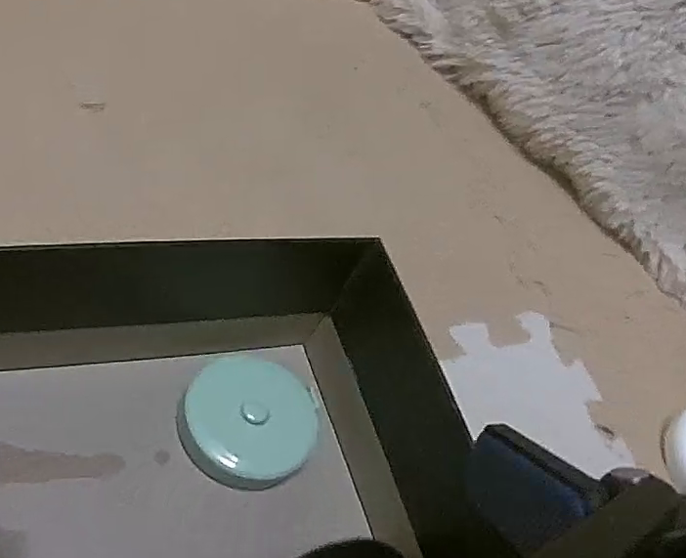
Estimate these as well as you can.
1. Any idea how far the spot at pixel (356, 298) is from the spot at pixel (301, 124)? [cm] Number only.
15.9
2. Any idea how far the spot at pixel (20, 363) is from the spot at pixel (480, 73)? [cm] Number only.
35.4
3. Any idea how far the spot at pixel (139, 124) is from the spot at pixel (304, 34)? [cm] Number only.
15.8
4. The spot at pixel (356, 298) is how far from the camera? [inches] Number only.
10.3
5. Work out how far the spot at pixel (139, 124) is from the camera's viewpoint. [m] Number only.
0.336
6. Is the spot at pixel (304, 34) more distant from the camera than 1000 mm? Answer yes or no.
no
